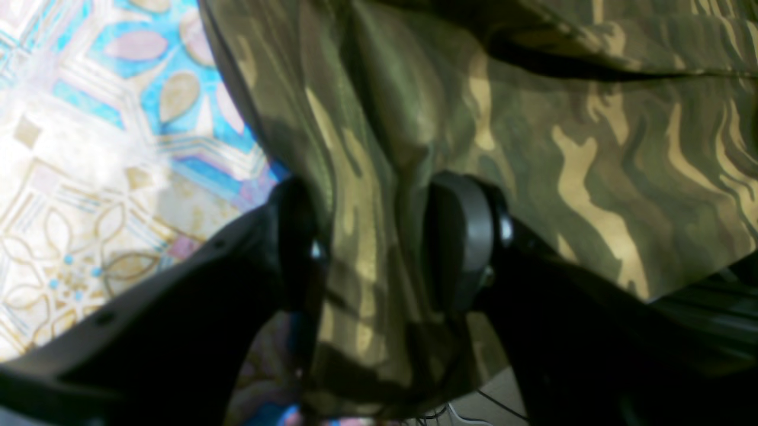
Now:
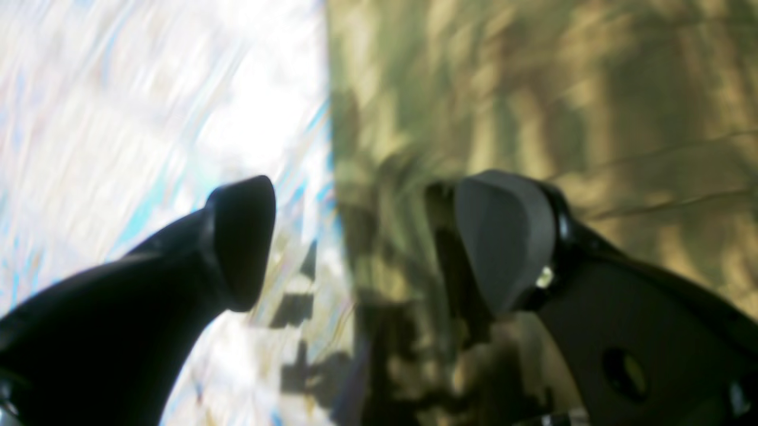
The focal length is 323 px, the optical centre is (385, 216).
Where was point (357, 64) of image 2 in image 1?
out of view
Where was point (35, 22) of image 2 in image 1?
out of view
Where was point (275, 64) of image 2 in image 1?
out of view
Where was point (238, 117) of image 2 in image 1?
out of view
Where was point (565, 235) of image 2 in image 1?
on the gripper
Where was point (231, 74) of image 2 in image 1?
out of view
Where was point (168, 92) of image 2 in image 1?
out of view
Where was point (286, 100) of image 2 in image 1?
out of view
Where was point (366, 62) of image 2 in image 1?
out of view
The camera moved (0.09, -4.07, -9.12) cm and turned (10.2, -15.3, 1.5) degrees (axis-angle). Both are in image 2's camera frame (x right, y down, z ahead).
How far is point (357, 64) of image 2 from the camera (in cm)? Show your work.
In image 1: out of view, so can't triangulate
Estimated depth ≈ 21.6 cm
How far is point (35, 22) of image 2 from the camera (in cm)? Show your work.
In image 1: out of view, so can't triangulate
Estimated depth ≈ 23.6 cm
